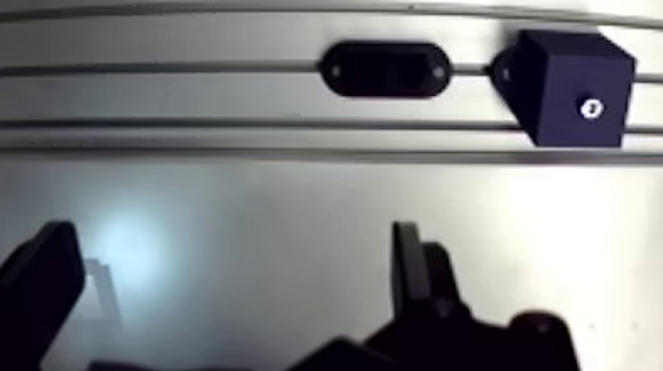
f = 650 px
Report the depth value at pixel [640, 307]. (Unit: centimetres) Around 62.6cm.
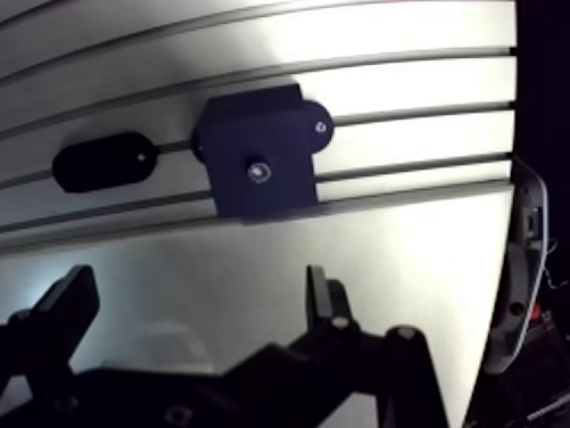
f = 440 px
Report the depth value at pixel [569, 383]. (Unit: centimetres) Around 143.6cm.
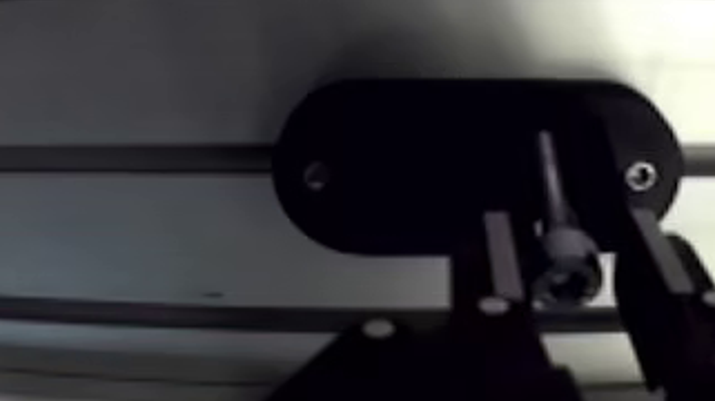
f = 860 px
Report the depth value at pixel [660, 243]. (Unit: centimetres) Around 15.7cm.
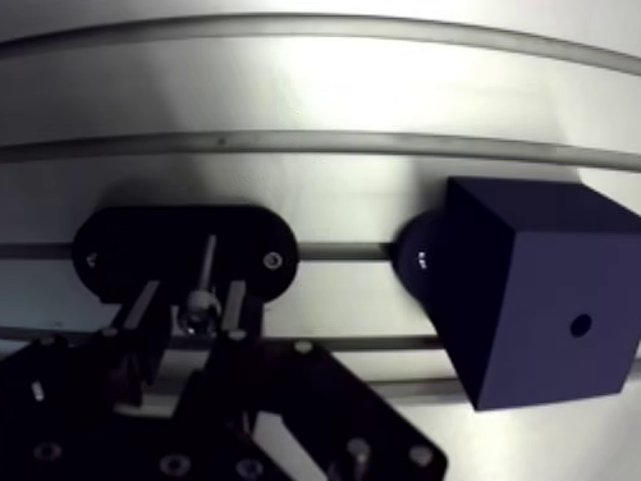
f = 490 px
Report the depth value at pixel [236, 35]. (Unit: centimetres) Around 18.7cm.
